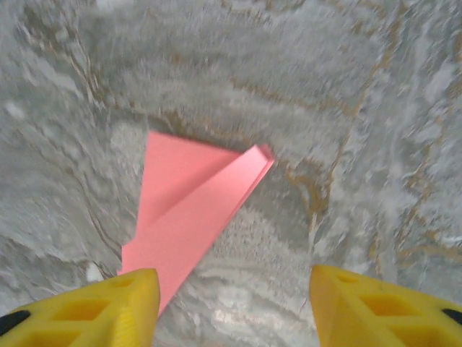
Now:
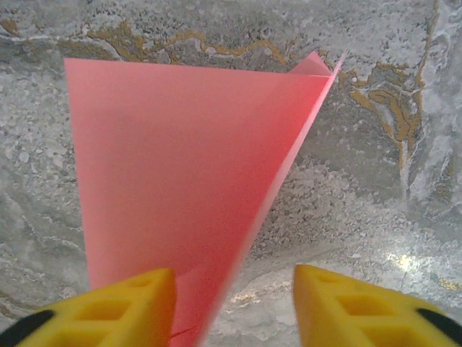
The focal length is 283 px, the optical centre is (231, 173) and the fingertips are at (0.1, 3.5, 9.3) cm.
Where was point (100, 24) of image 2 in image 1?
[166, 109]
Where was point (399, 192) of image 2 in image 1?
[306, 246]
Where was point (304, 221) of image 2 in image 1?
[244, 243]
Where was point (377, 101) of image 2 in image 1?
[300, 183]
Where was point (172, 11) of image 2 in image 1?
[198, 107]
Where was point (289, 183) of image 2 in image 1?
[239, 217]
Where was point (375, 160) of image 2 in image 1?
[293, 220]
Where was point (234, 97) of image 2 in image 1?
[217, 160]
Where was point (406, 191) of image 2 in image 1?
[311, 247]
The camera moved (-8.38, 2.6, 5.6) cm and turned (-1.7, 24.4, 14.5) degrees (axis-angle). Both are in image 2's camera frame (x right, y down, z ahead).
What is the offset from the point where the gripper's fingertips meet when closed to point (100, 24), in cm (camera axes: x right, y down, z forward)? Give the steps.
Same point in image 1: (166, 109)
Lens distortion: small
Corrected for the turn = (166, 109) rotated by (1.7, -24.4, -14.5) degrees = (-5, 124)
Shift in x = -5 - 100 = -105 px
Pixels from centre = -5 - 231 = -236 px
Depth = (focal length * move right - pixels from centre * move ahead) / shift = (283 * (-8.38) - (-236) * 5.6) / (-105) = (-2371.54 - (-1321.6)) / (-105) = -1049.94 / (-105) = 10.0 cm
Right of the camera = (x - centre x) * depth / focal length = (100 - 231) * 10.0 / 283 = -4.6 cm
Down from the camera = (y - centre y) * depth / focal length = (24 - 173) * 10.0 / 283 = -5.3 cm
Offset = (right, down, depth) - fingertips = (-4.6, -5.3, 10.0) - (0.1, 3.5, 9.3) = (-4.7, -8.8, 0.7) cm
If I closed now, would that point be between the fingertips? no
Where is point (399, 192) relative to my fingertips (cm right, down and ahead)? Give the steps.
Same point in image 1: (306, 246)
Lens distortion: small
Corrected for the turn = (306, 246) rotated by (1.7, -24.4, -14.5) degrees = (199, 230)
Shift in x = 199 - 399 = -200 px
Pixels from centre = 199 - 231 = -32 px
Depth = (focal length * move right - pixels from centre * move ahead) / shift = (283 * (-8.38) - (-32) * 5.6) / (-200) = (-2371.54 - (-179.2)) / (-200) = -2192.34 / (-200) = 11.0 cm
Right of the camera = (x - centre x) * depth / focal length = (399 - 231) * 11.0 / 283 = 6.5 cm
Down from the camera = (y - centre y) * depth / focal length = (192 - 173) * 11.0 / 283 = 0.7 cm
Offset = (right, down, depth) - fingertips = (6.5, 0.7, 11.0) - (0.1, 3.5, 9.3) = (6.4, -2.8, 1.7) cm
If I closed now, would that point be between the fingertips? no
